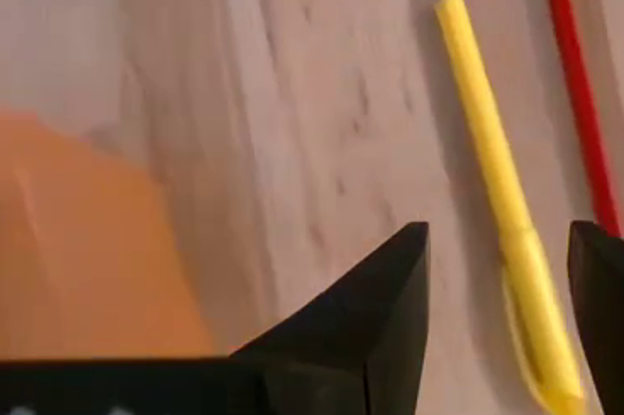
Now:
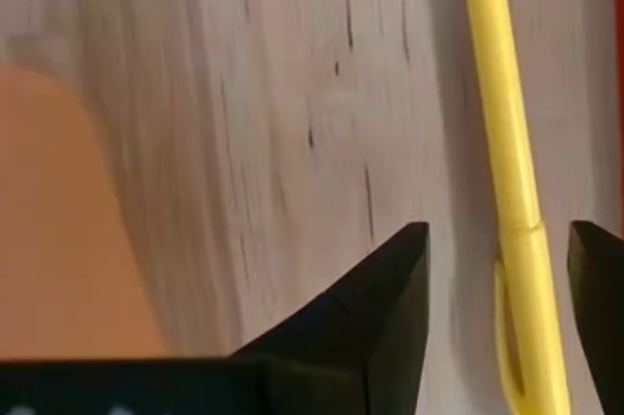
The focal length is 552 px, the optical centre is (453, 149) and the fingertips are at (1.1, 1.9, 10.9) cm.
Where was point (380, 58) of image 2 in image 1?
[389, 116]
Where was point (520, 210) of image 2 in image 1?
[514, 214]
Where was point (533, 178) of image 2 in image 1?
[520, 189]
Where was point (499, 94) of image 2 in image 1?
[484, 125]
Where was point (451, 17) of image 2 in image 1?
[441, 81]
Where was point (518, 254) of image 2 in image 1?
[516, 251]
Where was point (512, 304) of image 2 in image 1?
[518, 295]
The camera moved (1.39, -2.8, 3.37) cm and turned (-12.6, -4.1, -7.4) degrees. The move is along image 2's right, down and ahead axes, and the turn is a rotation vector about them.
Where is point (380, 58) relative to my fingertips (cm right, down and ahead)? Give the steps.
Same point in image 1: (389, 116)
Lens distortion: small
Without the rotation = (389, 116) rotated by (12.6, 4.1, 7.4) degrees = (440, -14)
Parallax in y = -14 - 58 = -72 px
Pixels from centre = -14 - 149 = -163 px
Depth = (focal length * move down - pixels from centre * move ahead) / parallax = (552 * (-2.8) - (-163) * 3.37) / (-72) = (-1545.6 - (-549.31)) / (-72) = -996.29 / (-72) = 13.8 cm
Right of the camera = (x - centre x) * depth / focal length = (380 - 453) * 13.8 / 552 = -1.8 cm
Down from the camera = (y - centre y) * depth / focal length = (58 - 149) * 13.8 / 552 = -2.3 cm
Offset = (right, down, depth) - fingertips = (-1.8, -2.3, 13.8) - (1.1, 1.9, 10.9) = (-2.9, -4.2, 2.9) cm
Between the fingers? no
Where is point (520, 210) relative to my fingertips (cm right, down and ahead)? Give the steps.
Same point in image 1: (514, 214)
Lens distortion: small
Without the rotation = (514, 214) rotated by (12.6, 4.1, 7.4) degrees = (553, 102)
Parallax in y = 102 - 210 = -108 px
Pixels from centre = 102 - 149 = -47 px
Depth = (focal length * move down - pixels from centre * move ahead) / parallax = (552 * (-2.8) - (-47) * 3.37) / (-108) = (-1545.6 - (-158.39)) / (-108) = -1387.21 / (-108) = 12.8 cm
Right of the camera = (x - centre x) * depth / focal length = (520 - 453) * 12.8 / 552 = 1.6 cm
Down from the camera = (y - centre y) * depth / focal length = (210 - 149) * 12.8 / 552 = 1.4 cm
Offset = (right, down, depth) - fingertips = (1.6, 1.4, 12.8) - (1.1, 1.9, 10.9) = (0.5, -0.5, 1.9) cm
Between the fingers? no
